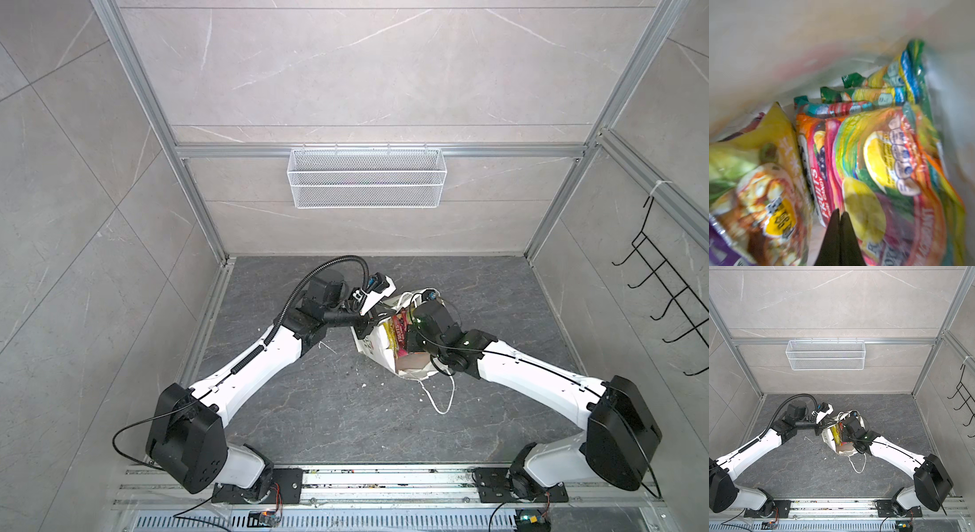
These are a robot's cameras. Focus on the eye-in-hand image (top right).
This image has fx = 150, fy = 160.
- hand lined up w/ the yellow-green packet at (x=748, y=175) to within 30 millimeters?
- no
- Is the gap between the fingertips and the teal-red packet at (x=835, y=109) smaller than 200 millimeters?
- yes
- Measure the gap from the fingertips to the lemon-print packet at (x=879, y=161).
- about 46 millimeters
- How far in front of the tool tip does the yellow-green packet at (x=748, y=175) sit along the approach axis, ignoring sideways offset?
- about 7 millimeters
